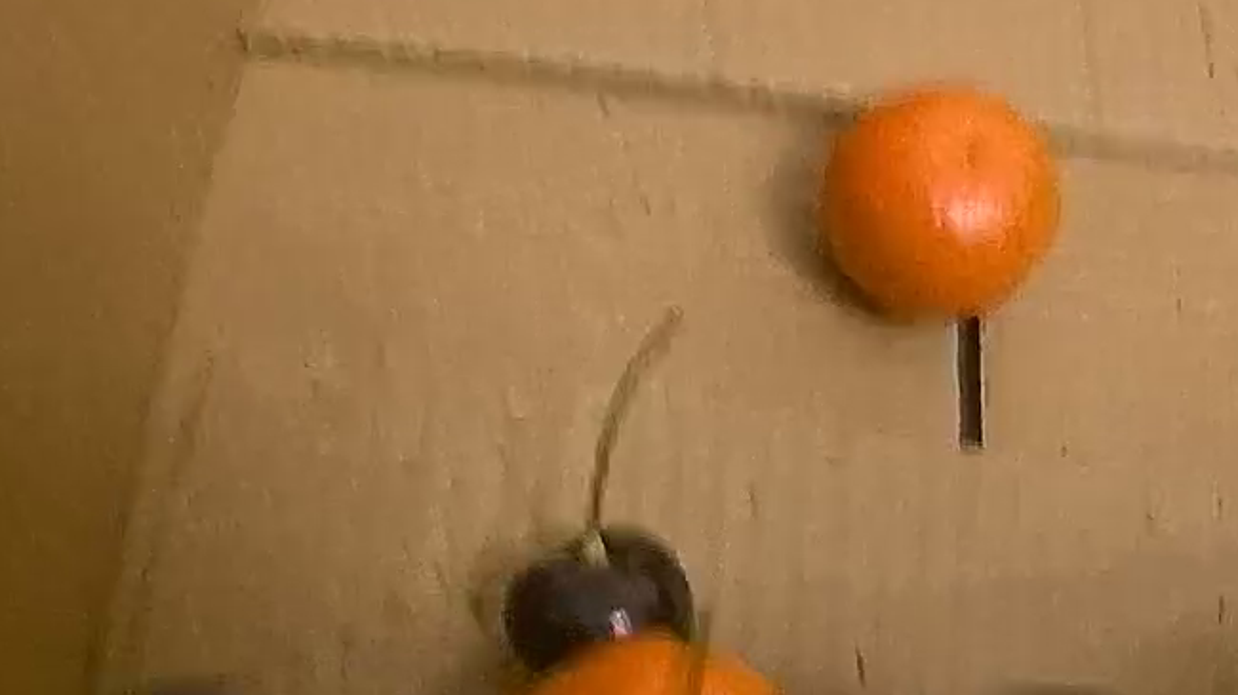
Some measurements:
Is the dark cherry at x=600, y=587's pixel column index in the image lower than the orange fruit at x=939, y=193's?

yes

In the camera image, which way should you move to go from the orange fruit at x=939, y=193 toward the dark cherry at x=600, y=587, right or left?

left

